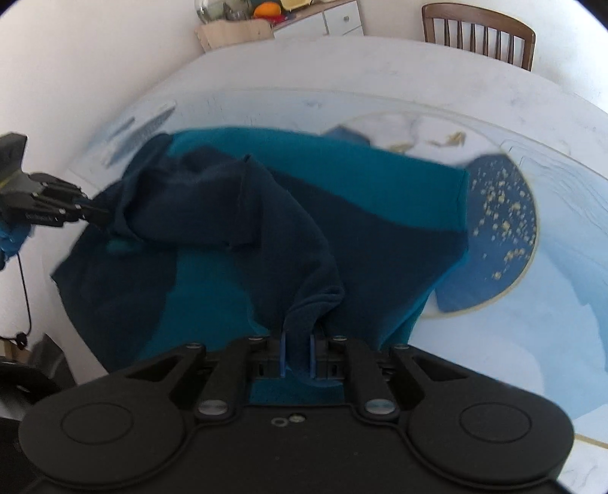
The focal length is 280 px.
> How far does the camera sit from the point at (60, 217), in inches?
8.2
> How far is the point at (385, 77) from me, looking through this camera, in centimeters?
34.7
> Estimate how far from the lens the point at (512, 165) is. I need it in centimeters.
21.7
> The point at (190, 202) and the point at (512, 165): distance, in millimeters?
313
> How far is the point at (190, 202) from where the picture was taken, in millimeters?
225
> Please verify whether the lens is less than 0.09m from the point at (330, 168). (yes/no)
no
